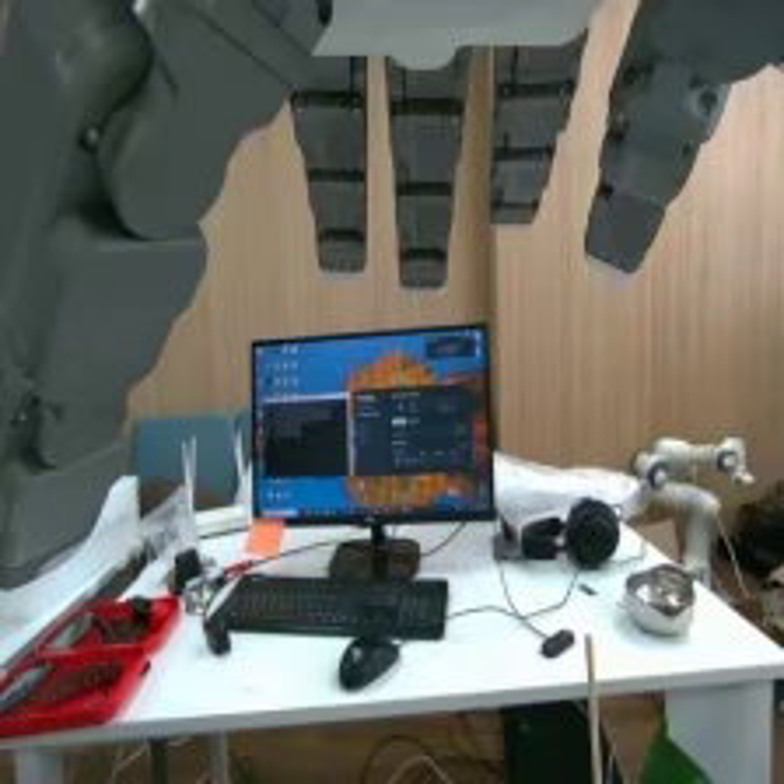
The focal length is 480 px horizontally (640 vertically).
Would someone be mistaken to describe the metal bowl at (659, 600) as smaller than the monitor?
no
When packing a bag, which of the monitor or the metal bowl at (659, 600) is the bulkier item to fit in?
the monitor
